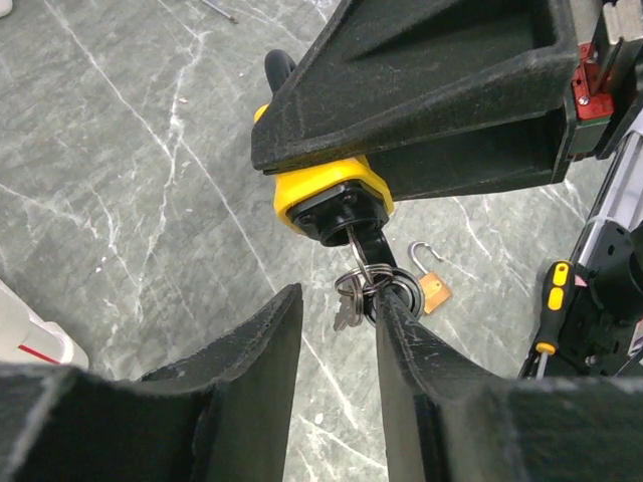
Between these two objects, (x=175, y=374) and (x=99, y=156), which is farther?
(x=99, y=156)

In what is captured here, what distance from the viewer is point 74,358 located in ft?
1.028

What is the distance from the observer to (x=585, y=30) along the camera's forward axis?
3.54 inches

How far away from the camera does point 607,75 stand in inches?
3.60

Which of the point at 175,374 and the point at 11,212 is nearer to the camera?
the point at 175,374

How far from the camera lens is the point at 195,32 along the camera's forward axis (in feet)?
1.764

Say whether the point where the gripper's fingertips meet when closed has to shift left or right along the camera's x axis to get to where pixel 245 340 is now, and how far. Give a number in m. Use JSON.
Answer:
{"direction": "left", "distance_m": 0.023}

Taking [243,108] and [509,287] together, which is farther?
[243,108]

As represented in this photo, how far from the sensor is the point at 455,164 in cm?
14.7

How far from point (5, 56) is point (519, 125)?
1.768 ft

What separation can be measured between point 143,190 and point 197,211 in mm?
55

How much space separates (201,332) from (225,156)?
187 mm

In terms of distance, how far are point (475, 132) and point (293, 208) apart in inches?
2.78

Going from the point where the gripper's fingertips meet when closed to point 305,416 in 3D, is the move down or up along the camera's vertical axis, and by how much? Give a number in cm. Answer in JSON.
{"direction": "down", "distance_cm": 12.6}

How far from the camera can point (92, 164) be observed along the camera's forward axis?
1.425 ft

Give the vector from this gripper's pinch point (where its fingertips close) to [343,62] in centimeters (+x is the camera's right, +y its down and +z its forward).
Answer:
(-0.1, -6.4, -3.8)

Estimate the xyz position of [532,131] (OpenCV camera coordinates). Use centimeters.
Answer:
(7.1, -3.7, 14.0)

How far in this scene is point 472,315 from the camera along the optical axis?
1.379ft

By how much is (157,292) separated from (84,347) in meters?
0.068

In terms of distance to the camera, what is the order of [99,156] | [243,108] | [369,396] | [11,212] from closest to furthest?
[369,396], [11,212], [99,156], [243,108]

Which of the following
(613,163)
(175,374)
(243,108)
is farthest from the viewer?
(613,163)

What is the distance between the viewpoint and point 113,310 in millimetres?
374

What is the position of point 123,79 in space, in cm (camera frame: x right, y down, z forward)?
(-21.4, -17.5, 48.7)

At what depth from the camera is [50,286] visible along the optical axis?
375 mm

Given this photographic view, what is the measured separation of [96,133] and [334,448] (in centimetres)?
37.6

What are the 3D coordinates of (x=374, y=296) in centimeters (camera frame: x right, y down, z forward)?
(1.7, 1.8, 13.8)

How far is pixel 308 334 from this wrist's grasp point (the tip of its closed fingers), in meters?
0.248
